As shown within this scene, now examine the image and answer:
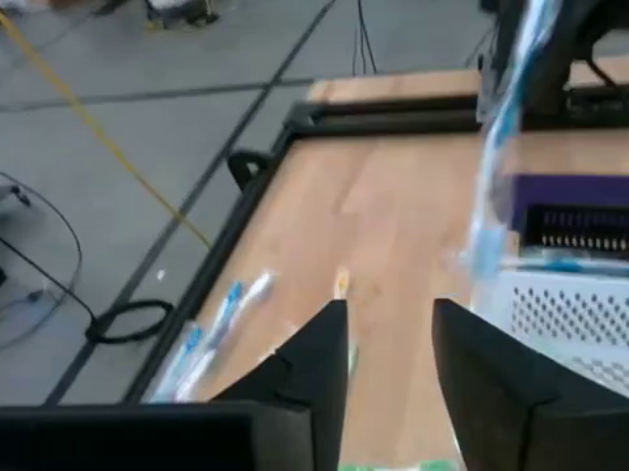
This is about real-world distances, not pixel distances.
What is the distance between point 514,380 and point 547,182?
469 millimetres

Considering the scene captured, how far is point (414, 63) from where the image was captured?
95.16 inches

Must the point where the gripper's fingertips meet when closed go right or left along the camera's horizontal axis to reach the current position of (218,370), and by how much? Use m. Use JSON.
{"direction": "left", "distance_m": 0.115}

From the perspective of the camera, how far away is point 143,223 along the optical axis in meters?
2.09

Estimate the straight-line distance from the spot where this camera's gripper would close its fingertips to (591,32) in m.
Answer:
0.17

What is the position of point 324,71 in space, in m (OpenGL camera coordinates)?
(0.065, 1.011, -2.617)

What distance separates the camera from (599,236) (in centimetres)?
37.4

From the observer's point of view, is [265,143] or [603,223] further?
[265,143]

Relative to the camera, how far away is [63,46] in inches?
181.28

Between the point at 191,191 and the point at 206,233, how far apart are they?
0.36m

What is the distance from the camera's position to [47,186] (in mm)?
2640

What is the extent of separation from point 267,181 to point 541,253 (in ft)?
1.23

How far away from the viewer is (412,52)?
2.50 meters

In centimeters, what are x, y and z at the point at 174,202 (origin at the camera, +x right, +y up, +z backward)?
(-67.7, 16.3, -213.3)

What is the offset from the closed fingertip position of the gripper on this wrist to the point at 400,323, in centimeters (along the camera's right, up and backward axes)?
(6.5, -6.5, -29.7)

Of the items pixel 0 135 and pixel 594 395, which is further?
pixel 0 135

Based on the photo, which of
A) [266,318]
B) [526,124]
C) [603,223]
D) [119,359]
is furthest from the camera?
[119,359]

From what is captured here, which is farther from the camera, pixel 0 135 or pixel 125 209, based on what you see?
pixel 0 135

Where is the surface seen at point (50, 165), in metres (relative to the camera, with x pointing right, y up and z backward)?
(-1.672, 0.445, -2.822)

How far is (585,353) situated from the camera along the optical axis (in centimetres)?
32.9

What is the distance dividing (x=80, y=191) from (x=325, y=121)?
88.64 inches

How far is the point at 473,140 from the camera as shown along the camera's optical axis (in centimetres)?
55.0

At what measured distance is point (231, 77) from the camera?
115.85 inches

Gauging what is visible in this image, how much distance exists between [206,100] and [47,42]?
127.68 inches

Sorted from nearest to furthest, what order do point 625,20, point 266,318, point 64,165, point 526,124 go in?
point 625,20
point 266,318
point 526,124
point 64,165

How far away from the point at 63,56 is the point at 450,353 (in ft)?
17.26

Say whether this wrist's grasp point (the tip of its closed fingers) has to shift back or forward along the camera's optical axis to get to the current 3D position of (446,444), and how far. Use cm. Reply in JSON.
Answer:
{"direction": "forward", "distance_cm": 21.4}
